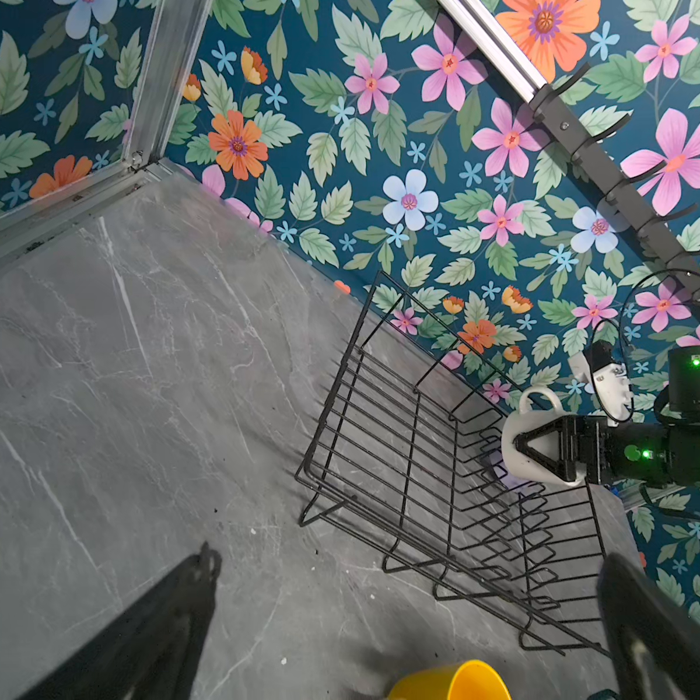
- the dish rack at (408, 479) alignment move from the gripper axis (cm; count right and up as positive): [0.6, -28.7]
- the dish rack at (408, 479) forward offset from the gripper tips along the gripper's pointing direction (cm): 33.6
